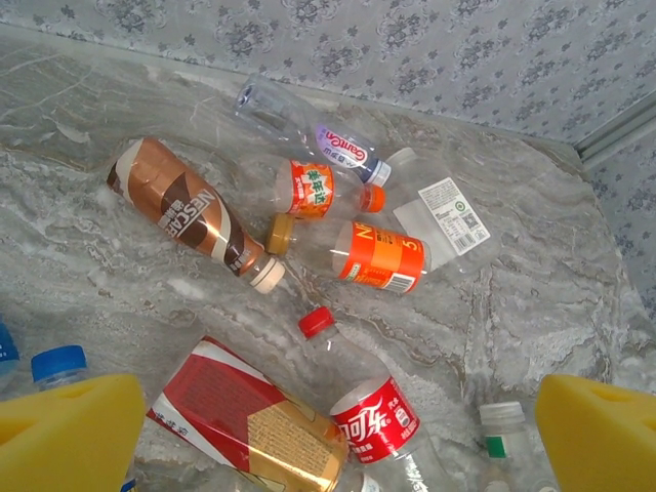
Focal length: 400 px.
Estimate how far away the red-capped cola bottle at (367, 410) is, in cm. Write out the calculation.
Actual size ~ 5.6 cm
Edge pixels: (340, 427), (400, 391)
Size in pixels = sqrt((400 - 340)**2 + (427 - 391)**2) = 70 px
Distance = focal length * actual size / size in pixels = 400 * 5.6 / 70 = 32.0 cm
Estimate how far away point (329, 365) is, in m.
0.378
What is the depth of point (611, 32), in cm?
52.0
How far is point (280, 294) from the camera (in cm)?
38.8
